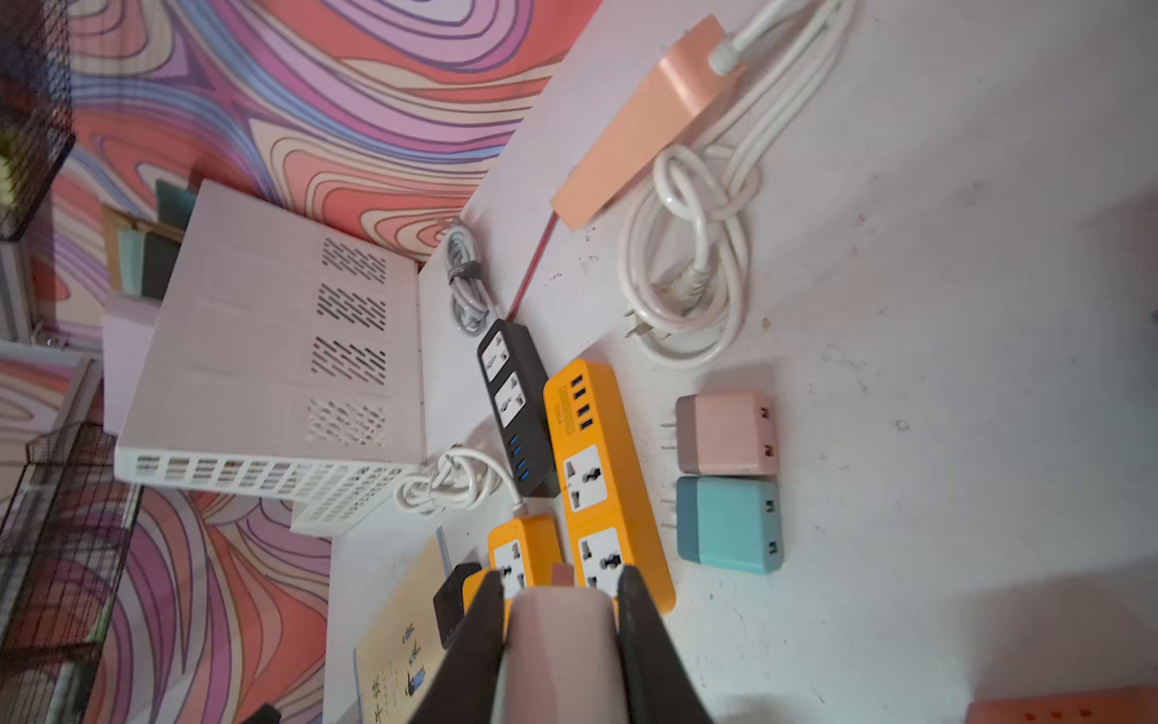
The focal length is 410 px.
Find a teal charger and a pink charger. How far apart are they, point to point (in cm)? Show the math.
Teal charger: pixel (727, 524), depth: about 20.9 cm
Pink charger: pixel (723, 432), depth: about 22.0 cm
Offset across the image: about 4.2 cm
Depth offset = 22.0 - 20.9 = 1.1 cm
Straight-line distance = sqrt(offset across the image^2 + depth offset^2) = sqrt(4.2^2 + 1.1^2) = 4.3 cm
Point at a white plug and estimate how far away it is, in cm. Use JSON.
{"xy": [557, 645], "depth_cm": 7.1}
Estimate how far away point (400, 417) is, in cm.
51.9
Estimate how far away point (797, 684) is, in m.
0.192
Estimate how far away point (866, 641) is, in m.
0.177
